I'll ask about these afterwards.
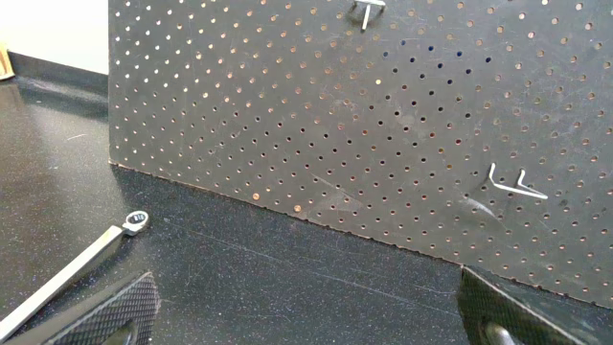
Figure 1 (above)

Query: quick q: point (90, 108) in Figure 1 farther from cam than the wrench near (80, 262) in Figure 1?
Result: Yes
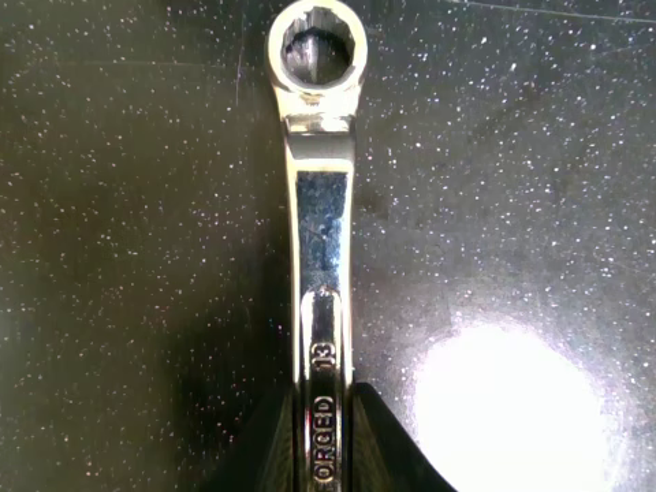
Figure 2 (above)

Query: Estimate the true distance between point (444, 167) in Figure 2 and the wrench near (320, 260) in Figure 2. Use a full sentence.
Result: The 3D distance between point (444, 167) in Figure 2 and the wrench near (320, 260) in Figure 2 comes to 42 mm.
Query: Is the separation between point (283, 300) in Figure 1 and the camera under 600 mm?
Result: Yes
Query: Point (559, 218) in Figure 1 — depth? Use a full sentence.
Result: The distance between the camera and point (559, 218) in Figure 1 comes out to 305 mm.
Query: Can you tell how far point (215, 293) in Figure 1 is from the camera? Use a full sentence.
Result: The z-distance from the camera to point (215, 293) in Figure 1 is 267 mm.
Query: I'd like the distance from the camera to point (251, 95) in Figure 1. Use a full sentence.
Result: The camera sees point (251, 95) in Figure 1 at a depth of 340 mm.
